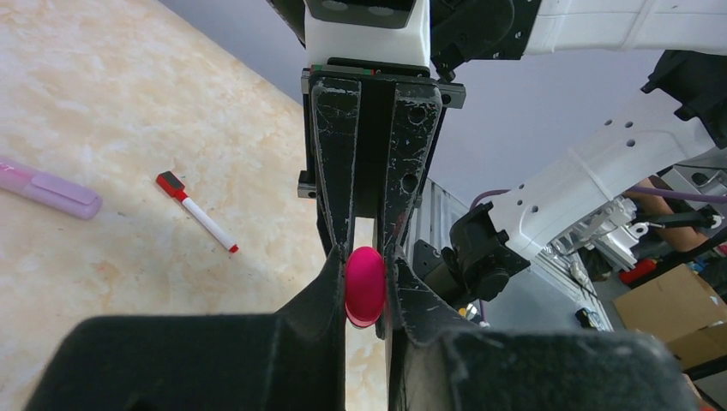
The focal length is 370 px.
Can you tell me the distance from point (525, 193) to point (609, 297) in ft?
10.28

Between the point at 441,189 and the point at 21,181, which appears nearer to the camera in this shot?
the point at 21,181

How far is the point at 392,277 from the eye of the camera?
0.11 meters

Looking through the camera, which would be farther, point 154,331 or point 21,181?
point 21,181

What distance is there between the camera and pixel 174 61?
1.655 feet

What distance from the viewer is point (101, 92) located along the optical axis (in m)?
0.39

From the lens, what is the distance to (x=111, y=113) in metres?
0.38

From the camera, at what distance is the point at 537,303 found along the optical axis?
699mm

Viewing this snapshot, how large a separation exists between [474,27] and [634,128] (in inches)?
8.56

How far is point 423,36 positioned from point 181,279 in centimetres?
27.7

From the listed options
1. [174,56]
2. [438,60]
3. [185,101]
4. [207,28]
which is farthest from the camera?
[207,28]

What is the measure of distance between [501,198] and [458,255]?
0.276 ft

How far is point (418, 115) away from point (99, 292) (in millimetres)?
268

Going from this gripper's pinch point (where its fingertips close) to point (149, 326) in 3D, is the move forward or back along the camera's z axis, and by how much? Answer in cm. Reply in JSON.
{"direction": "back", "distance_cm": 11.5}

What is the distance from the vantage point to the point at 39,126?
0.33m

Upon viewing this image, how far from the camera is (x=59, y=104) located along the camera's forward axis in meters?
0.35

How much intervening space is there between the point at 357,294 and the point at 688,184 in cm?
96.2

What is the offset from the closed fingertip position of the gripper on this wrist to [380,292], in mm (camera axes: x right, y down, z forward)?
(4, 11, -20)

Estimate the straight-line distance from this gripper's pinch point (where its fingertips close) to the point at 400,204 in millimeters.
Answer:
41

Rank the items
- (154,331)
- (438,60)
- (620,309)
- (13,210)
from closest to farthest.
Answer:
(154,331)
(438,60)
(13,210)
(620,309)

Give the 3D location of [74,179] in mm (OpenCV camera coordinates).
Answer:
(-253, -22, 314)

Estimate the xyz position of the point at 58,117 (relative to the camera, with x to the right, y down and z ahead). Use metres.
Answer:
(-0.290, -0.082, 0.342)

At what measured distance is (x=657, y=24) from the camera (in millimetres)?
249

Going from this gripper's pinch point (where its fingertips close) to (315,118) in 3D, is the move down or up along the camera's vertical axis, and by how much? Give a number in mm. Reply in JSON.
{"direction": "up", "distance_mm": 59}

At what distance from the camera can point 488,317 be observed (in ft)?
1.86

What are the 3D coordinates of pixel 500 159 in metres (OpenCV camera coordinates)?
(0.254, -0.089, 0.720)

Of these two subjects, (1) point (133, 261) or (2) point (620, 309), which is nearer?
(1) point (133, 261)
